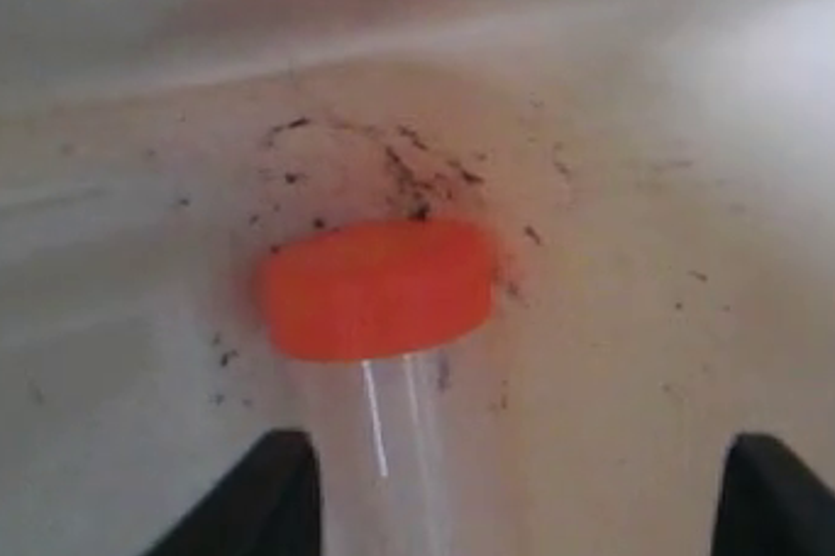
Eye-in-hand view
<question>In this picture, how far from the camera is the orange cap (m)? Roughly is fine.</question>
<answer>0.17 m</answer>
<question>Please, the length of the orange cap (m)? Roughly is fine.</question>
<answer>0.04 m</answer>
